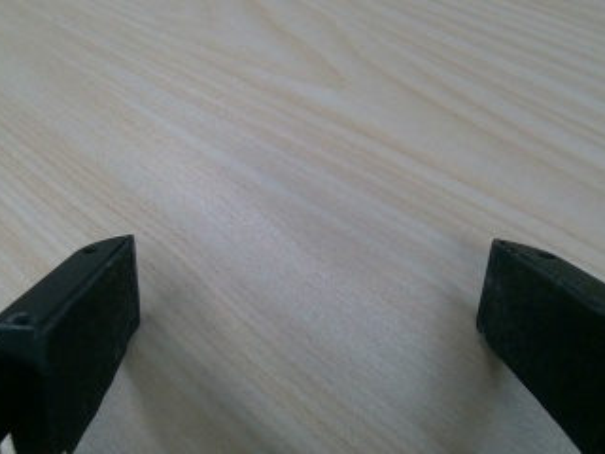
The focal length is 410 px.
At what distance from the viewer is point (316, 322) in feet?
0.335

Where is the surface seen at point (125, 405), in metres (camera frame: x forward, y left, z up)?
(0.089, 0.040, -0.040)

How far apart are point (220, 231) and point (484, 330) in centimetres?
7.1

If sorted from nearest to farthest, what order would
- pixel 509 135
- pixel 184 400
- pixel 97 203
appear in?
pixel 184 400
pixel 97 203
pixel 509 135

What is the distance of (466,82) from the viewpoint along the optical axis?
146mm

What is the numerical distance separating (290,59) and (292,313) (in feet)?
0.301

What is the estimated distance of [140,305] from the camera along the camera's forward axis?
100 mm

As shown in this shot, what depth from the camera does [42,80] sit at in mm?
134

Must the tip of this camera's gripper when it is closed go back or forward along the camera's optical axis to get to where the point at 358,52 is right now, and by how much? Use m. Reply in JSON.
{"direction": "forward", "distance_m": 0.037}

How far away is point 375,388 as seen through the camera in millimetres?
96

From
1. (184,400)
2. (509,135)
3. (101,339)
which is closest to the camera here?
(101,339)

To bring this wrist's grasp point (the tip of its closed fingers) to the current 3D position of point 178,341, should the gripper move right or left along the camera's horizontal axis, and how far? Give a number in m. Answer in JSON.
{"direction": "left", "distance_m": 0.029}

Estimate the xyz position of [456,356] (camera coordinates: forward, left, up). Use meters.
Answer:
(0.101, -0.037, -0.031)

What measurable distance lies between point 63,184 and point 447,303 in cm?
11.1

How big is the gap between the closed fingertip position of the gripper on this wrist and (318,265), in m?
0.007

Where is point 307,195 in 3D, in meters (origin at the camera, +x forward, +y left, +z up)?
(0.119, -0.001, 0.009)

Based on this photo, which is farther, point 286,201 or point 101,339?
point 286,201

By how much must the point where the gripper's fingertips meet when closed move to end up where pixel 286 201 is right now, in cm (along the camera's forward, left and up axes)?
(0.5, 0.4, 1.4)

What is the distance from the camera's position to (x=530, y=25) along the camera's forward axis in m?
0.163

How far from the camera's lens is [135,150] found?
12.2 centimetres

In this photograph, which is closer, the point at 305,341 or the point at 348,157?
the point at 305,341

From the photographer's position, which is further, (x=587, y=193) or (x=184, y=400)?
(x=587, y=193)

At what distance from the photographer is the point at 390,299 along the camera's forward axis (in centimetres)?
10.7

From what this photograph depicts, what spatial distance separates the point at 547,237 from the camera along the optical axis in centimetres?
11.9

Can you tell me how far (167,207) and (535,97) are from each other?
12.7 centimetres

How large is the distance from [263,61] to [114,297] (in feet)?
0.340
